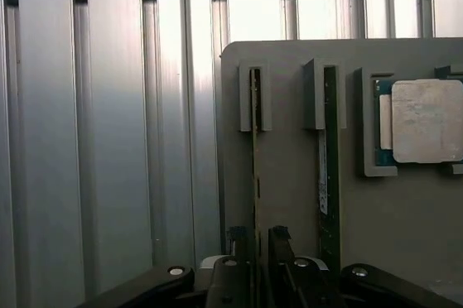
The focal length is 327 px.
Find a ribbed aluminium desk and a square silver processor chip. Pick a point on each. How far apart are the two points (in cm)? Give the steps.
Ribbed aluminium desk: at (95, 154), depth ≈ 18.6 cm
Square silver processor chip: at (427, 122), depth ≈ 16.7 cm
Offset in the image plane ≈ 18.0 cm
Depth offset = 18.6 − 16.7 = 1.9 cm
Distance = √(offset in the image plane² + depth offset²) = √(18.0² + 1.9²) = 18.1 cm
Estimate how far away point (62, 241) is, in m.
0.186
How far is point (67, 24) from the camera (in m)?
0.187
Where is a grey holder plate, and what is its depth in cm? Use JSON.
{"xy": [289, 195], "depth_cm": 18.0}
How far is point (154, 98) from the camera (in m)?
0.188
